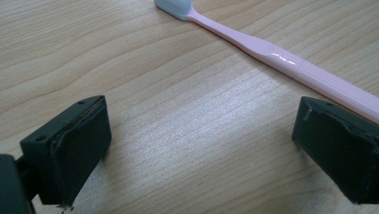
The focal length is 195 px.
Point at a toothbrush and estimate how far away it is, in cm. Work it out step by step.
Position in the image: (277, 55)
Edges: (265, 64), (275, 44)
Span in the image = sqrt((275 - 265)^2 + (64 - 44)^2) = 22 px
Actual span ≈ 1.3 cm
Depth = focal length * actual span / span in the image = 195 * 1.3 / 22 = 11.5 cm
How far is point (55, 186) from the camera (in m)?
0.06
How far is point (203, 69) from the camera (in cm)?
11.5
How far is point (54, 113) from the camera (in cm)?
10.2
